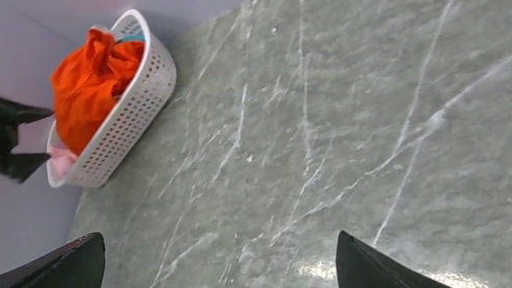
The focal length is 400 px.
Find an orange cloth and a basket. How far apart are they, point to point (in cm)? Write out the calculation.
Orange cloth: at (91, 79), depth ~ 69.5 cm
Basket: at (148, 92), depth ~ 68.8 cm
Difference across the image ~ 10.3 cm
Depth difference = 69.5 - 68.8 = 0.7 cm
Total distance = sqrt(difference across the image**2 + depth difference**2) = sqrt(10.3**2 + 0.7**2) = 10.3 cm
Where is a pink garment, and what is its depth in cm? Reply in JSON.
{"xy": [64, 159], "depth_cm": 82.8}
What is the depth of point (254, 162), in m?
0.525
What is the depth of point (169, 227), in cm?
61.2
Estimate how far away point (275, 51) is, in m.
0.566
